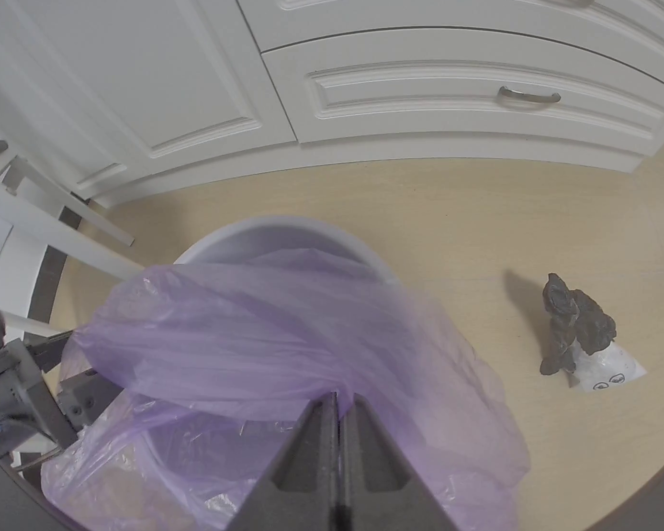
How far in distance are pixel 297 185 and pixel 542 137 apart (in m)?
0.50

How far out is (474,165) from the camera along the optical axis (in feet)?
1.43

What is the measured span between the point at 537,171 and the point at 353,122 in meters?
0.39

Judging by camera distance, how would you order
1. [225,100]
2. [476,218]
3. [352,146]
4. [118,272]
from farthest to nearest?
1. [352,146]
2. [476,218]
3. [225,100]
4. [118,272]

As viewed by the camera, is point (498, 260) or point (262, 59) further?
point (498, 260)

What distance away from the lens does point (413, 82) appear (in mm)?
306

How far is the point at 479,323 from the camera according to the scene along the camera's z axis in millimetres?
339

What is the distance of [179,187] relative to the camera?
1.940ft

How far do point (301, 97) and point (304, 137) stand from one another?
83mm

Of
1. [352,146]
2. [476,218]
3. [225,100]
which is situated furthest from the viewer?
[352,146]

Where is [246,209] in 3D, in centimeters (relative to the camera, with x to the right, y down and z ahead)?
(-18.5, -12.2, 51.7)

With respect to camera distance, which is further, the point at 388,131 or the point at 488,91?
the point at 388,131

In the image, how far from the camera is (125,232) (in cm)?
55.4

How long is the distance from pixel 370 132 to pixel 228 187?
0.35 m

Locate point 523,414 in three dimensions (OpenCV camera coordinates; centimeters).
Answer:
(28.0, 21.8, 27.3)

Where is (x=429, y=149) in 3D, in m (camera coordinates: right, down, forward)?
(0.189, -0.225, 0.439)

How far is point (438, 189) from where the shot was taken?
435 mm

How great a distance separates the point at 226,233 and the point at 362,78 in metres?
0.31

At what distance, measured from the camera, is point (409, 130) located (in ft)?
1.29

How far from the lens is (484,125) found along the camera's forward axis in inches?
13.89

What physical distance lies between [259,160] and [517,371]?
61.1cm

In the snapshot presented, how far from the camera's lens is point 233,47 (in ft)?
0.87

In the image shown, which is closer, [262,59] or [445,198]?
[262,59]
